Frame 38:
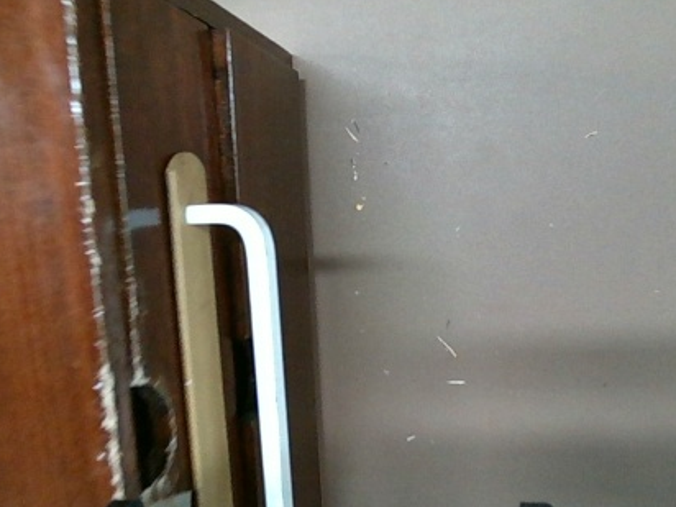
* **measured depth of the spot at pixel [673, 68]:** 34.3 cm
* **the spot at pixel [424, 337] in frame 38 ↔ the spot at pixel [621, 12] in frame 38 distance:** 21.7 cm
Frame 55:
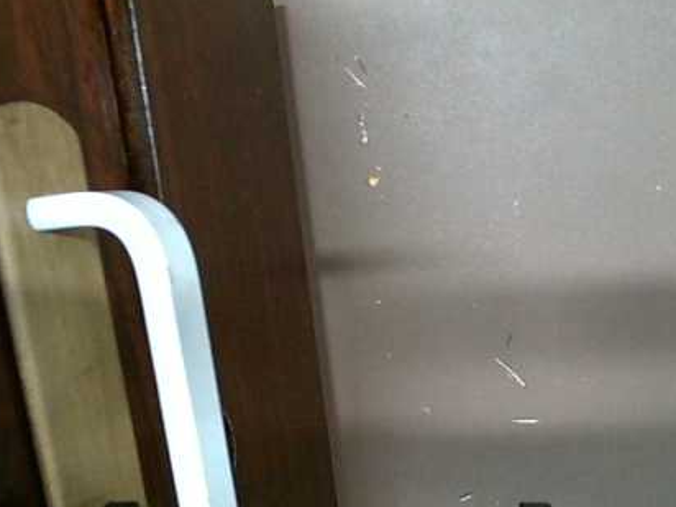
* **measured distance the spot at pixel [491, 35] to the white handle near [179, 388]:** 19.1 cm
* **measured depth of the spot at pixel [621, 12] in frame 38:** 34.8 cm
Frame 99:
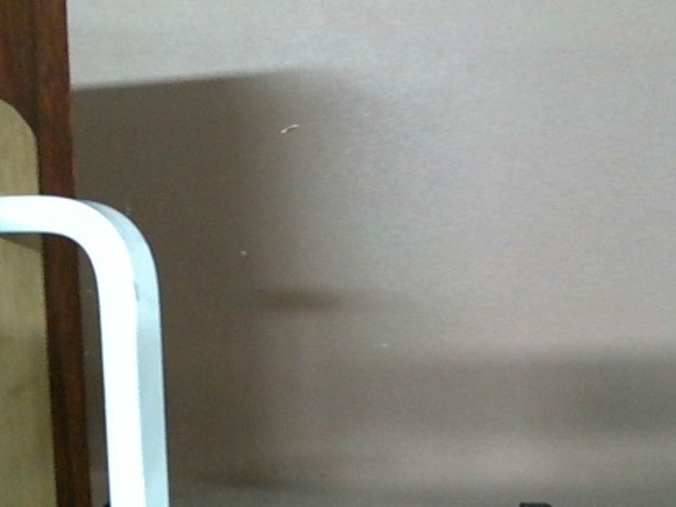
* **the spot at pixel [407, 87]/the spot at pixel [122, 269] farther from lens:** the spot at pixel [407, 87]
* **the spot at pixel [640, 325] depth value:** 24.1 cm
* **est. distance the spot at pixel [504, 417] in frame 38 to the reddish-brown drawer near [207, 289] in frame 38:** 21.8 cm
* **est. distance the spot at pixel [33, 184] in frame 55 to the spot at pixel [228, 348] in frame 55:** 8.6 cm
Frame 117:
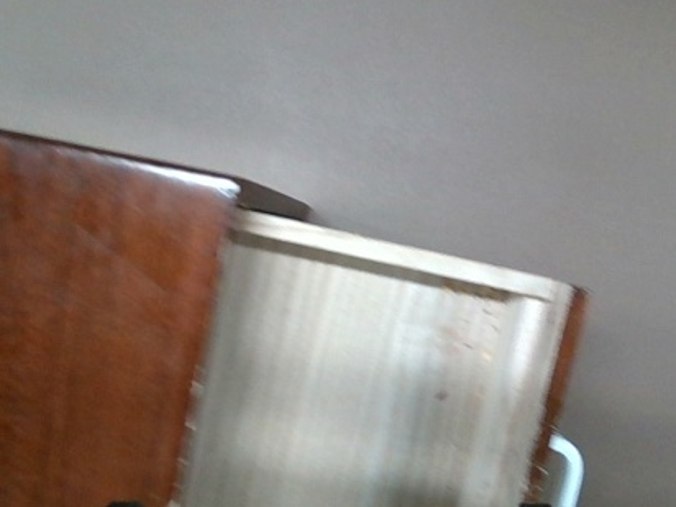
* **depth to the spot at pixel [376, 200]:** 47.0 cm
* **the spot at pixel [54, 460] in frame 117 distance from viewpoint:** 27.5 cm
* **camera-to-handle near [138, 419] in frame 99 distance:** 12.5 cm
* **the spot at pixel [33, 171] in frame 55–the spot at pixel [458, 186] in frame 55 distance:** 17.1 cm
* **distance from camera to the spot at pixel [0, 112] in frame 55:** 13.5 cm
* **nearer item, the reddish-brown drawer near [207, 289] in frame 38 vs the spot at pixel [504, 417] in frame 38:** the reddish-brown drawer near [207, 289] in frame 38
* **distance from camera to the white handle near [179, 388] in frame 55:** 13.4 cm
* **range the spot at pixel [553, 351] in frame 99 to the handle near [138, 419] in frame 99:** 17.6 cm
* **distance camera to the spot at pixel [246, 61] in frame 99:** 27.1 cm
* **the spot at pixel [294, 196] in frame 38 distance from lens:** 36.9 cm
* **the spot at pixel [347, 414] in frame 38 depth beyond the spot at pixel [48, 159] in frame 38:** 20.5 cm
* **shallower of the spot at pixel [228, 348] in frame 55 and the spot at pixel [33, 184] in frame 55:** the spot at pixel [33, 184] in frame 55
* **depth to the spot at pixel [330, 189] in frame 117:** 47.3 cm
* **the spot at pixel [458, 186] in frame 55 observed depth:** 26.5 cm
